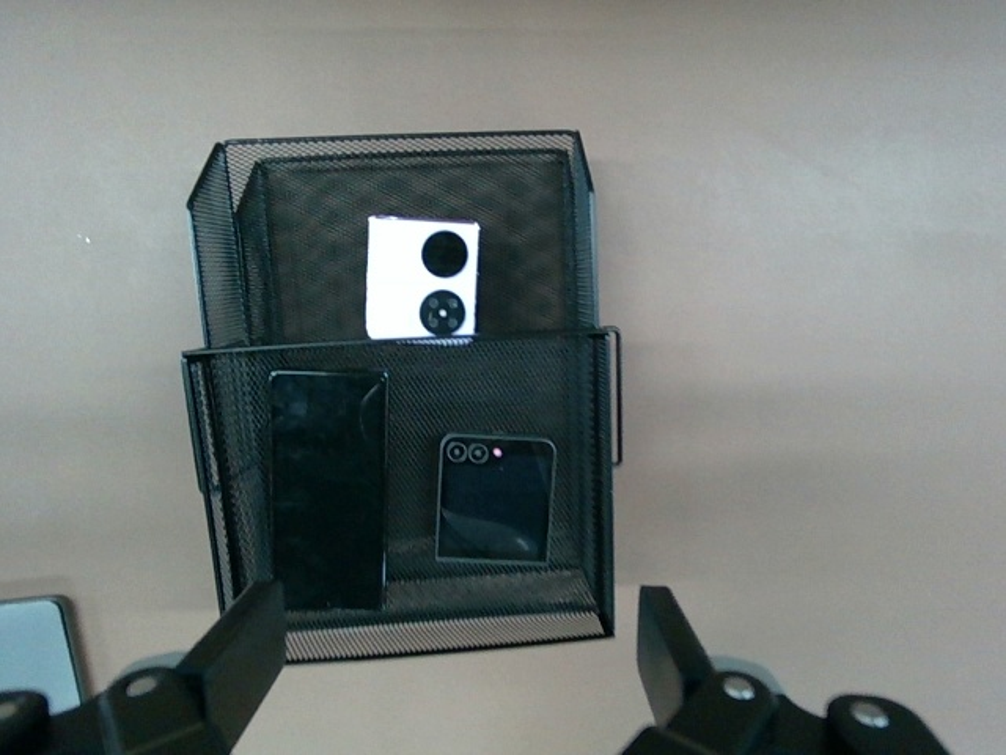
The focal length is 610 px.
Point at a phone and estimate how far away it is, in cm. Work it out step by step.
Location: (330, 416)
Opposite edges: (329, 373), (329, 609)
Size in the image = 609 - 373 = 236 px
True size: about 15.1 cm
Distance = focal length * true size / size in the image = 610 * 15.1 / 236 = 39.0 cm
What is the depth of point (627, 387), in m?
0.521
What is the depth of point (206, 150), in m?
0.471
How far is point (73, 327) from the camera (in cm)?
48.6
